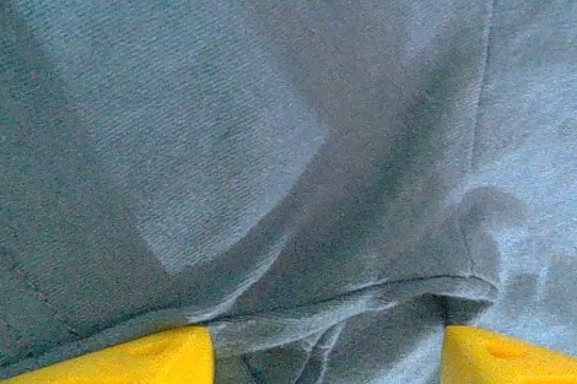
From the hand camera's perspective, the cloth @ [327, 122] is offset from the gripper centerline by 3.9 centimetres up.
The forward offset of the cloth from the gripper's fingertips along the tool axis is 2.3 centimetres.
